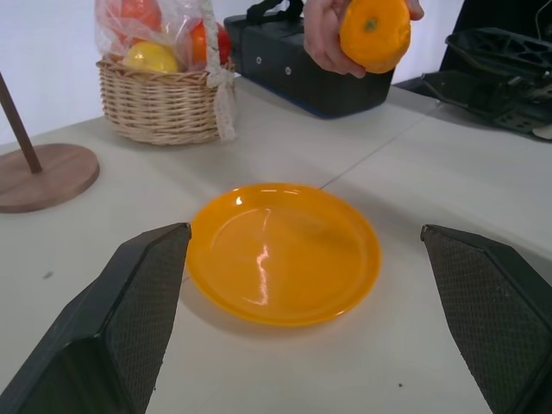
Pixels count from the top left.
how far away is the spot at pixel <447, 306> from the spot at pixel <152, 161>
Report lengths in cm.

45.2

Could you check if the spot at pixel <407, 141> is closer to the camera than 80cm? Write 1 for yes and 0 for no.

1

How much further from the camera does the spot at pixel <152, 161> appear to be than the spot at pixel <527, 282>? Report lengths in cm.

40.9

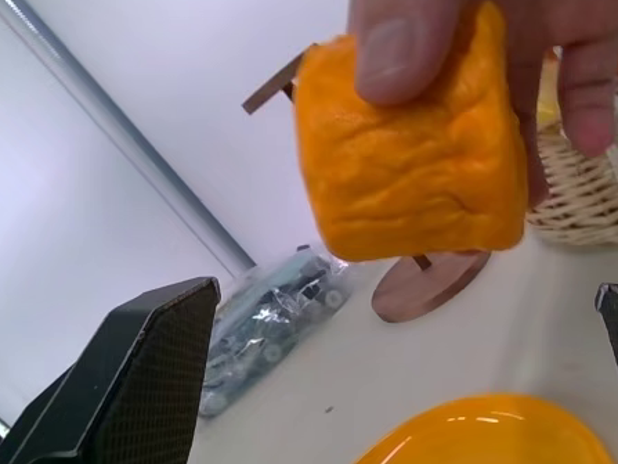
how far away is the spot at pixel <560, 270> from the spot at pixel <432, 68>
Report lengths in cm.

31.6

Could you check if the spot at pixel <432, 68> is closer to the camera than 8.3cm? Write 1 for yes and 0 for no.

0

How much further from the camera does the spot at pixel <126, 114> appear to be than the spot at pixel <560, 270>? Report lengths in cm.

77.5

